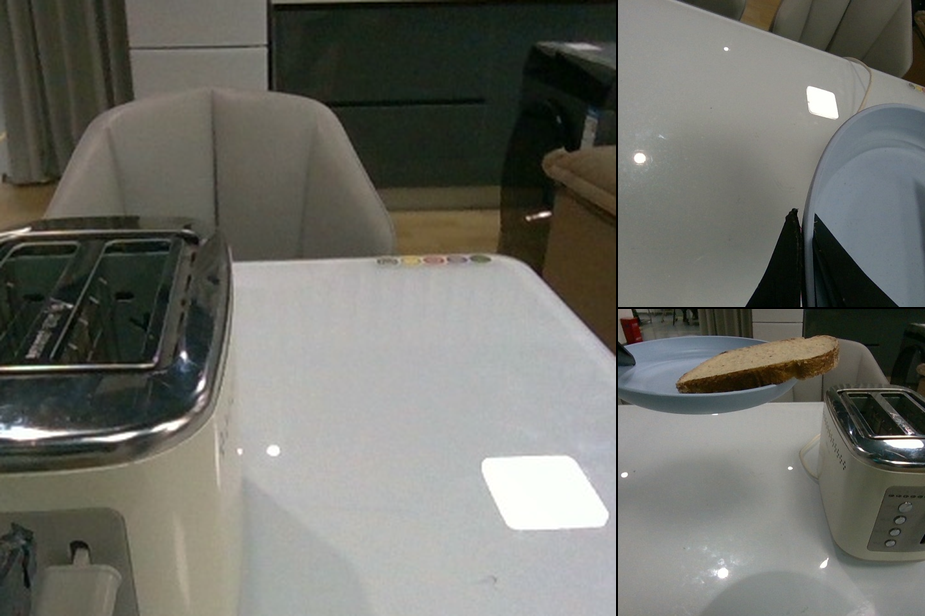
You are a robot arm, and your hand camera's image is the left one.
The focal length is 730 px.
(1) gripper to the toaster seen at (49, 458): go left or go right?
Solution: left
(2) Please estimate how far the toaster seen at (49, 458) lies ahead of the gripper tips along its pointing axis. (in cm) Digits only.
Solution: 12.2
